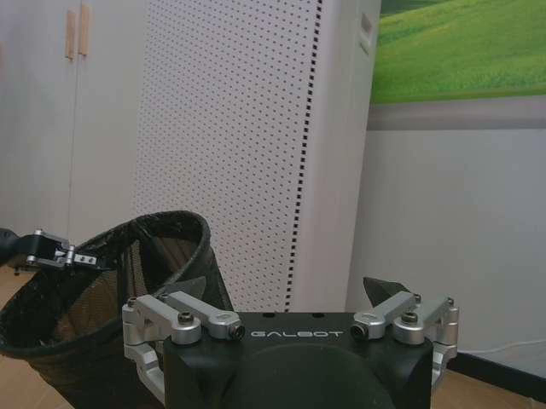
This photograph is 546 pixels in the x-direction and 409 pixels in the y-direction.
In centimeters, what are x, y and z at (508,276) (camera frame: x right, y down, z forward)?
(62.0, 17.9, 85.4)

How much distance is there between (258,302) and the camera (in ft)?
2.216

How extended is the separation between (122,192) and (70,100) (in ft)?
1.463

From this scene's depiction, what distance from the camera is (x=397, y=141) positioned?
3.290ft

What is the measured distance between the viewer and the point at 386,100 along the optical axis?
1015 mm

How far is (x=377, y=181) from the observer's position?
1.040 m

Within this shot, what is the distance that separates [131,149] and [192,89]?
0.329m

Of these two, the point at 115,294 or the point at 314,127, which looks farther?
the point at 314,127

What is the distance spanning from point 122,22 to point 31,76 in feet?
1.972

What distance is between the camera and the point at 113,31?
1016mm

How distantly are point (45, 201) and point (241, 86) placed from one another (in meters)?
1.038

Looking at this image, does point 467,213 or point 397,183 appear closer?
point 467,213

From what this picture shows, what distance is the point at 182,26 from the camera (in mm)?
783

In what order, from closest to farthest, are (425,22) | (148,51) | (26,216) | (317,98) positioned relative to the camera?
(317,98)
(148,51)
(425,22)
(26,216)

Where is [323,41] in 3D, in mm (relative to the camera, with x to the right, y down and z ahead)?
(99, -302, 601)

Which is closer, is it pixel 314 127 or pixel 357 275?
pixel 314 127

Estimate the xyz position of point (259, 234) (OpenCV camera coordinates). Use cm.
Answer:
(-1.8, 5.5, 67.4)

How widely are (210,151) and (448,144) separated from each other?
659mm

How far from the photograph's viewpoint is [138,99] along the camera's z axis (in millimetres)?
898

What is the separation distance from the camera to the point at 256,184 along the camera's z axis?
2.216 feet

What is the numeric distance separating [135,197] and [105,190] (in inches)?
8.86

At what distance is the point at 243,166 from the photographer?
0.692 m

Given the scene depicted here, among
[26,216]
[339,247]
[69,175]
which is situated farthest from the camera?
[26,216]
